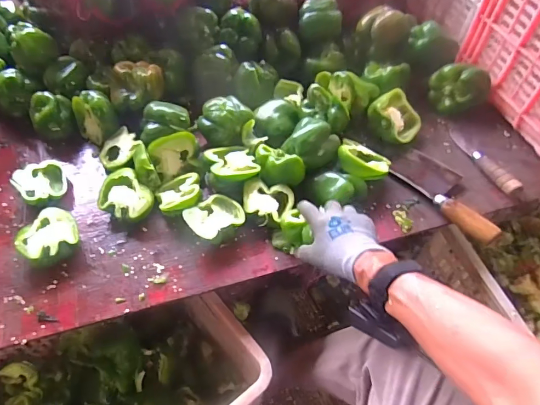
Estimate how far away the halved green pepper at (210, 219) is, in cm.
62.0
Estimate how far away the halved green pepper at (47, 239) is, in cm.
61.1
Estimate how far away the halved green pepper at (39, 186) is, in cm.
68.6
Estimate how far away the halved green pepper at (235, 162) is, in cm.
65.8
